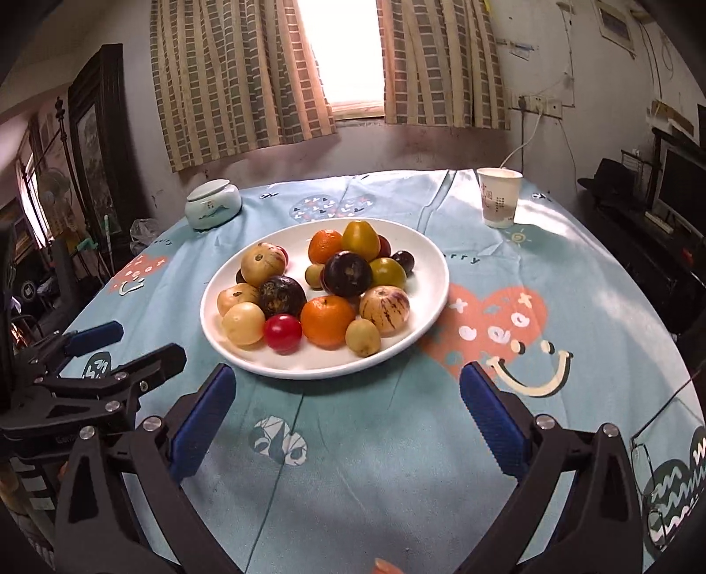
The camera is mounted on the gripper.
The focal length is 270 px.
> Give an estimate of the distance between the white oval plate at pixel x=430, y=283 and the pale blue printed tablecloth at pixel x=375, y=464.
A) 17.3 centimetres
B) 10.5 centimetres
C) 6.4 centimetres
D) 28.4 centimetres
A)
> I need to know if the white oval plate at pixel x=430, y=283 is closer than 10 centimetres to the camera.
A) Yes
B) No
B)
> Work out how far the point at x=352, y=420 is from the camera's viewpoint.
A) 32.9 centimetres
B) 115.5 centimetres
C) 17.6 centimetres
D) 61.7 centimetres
C)
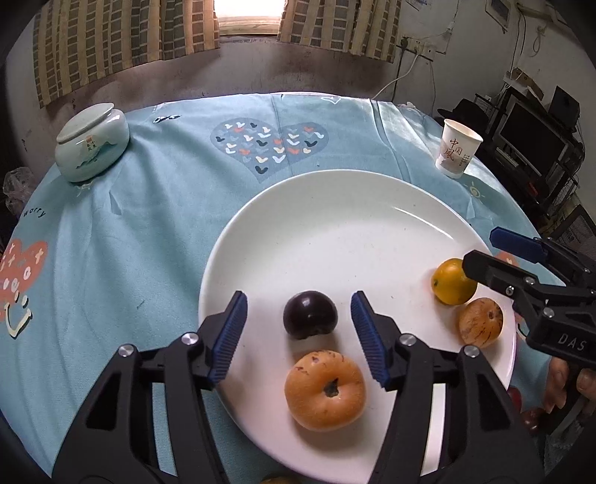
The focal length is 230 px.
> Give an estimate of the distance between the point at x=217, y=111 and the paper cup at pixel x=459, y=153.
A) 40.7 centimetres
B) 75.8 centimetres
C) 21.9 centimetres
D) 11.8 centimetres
A)
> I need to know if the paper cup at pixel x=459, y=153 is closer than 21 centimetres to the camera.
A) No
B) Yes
A)
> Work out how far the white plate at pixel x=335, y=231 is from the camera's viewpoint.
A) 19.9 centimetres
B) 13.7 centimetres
A)
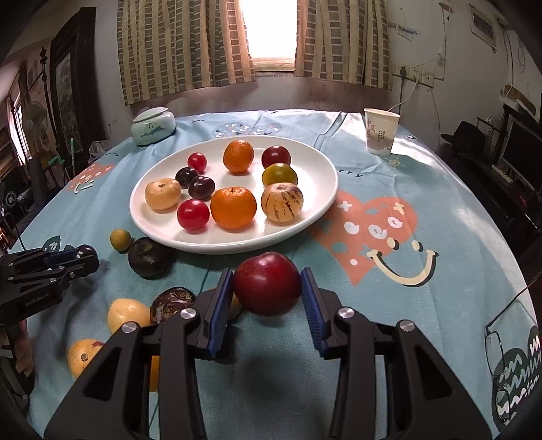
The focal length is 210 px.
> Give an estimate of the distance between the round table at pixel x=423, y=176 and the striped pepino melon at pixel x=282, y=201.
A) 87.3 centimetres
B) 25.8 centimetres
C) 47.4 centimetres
B)
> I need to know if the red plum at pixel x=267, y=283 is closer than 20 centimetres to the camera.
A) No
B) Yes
B)
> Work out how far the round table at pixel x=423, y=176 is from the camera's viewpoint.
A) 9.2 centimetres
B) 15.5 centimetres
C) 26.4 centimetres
C)
